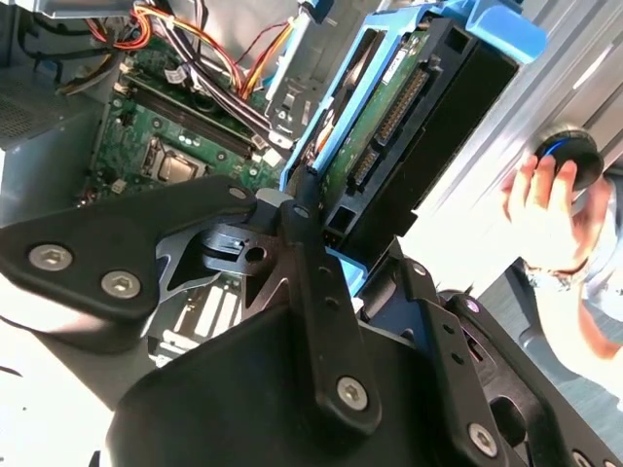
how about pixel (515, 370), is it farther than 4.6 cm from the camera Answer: yes
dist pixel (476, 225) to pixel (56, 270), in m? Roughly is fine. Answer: 0.48 m
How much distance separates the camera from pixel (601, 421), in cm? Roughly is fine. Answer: 196 cm
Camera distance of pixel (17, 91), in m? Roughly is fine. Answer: 0.35 m
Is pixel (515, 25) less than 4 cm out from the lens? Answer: no
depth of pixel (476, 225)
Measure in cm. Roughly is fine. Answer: 48 cm
